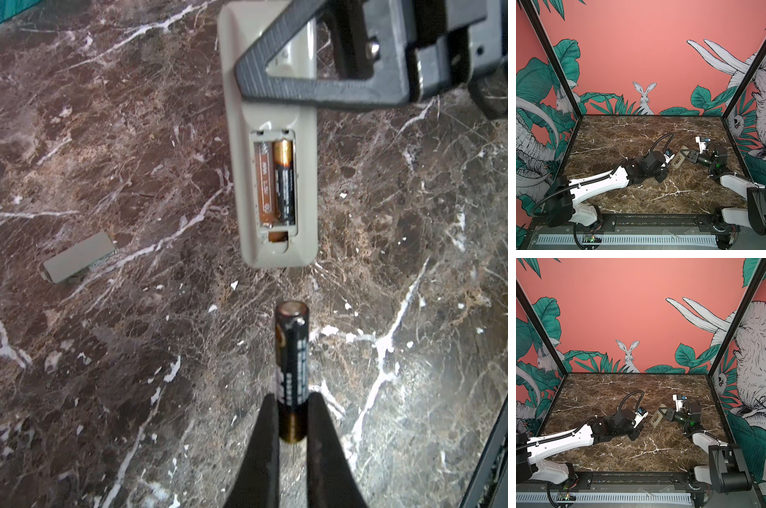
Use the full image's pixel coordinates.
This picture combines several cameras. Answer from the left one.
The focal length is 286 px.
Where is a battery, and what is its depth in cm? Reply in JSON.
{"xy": [293, 347], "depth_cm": 8.2}
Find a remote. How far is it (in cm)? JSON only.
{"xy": [277, 257], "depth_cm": 17.6}
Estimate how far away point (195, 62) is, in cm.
37.0
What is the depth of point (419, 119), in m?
0.364
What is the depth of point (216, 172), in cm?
31.8
